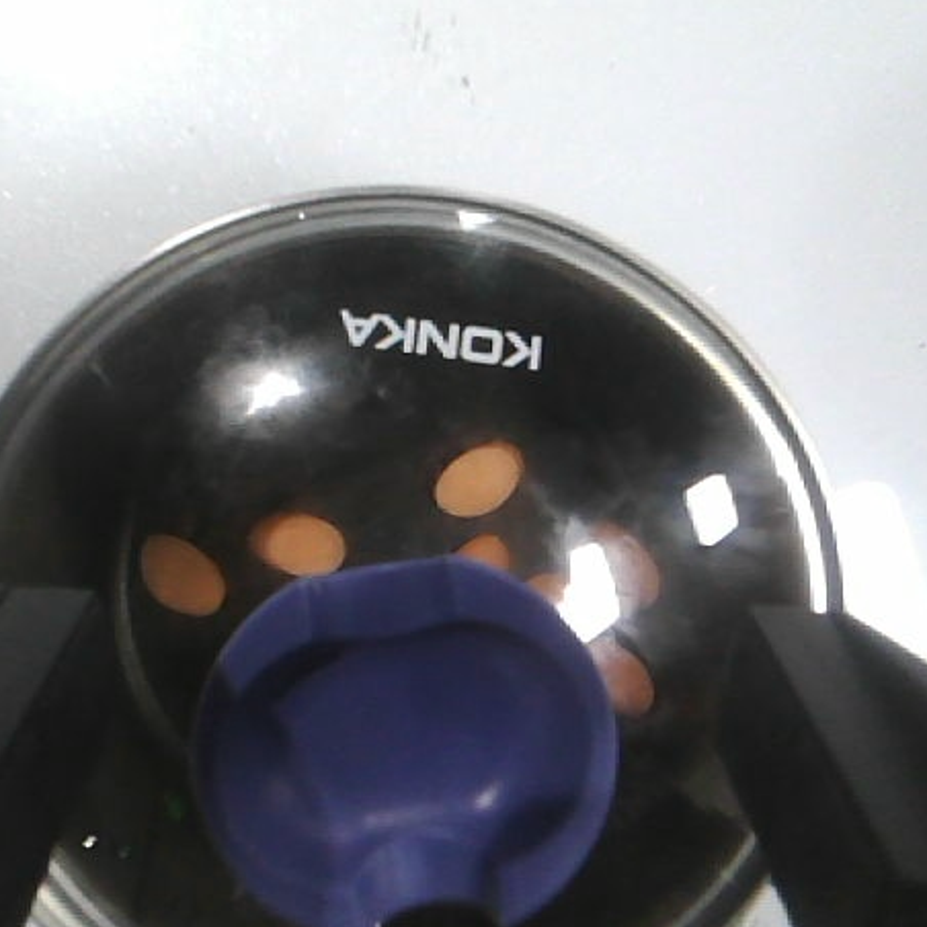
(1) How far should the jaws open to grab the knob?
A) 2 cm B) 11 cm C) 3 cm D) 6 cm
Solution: D
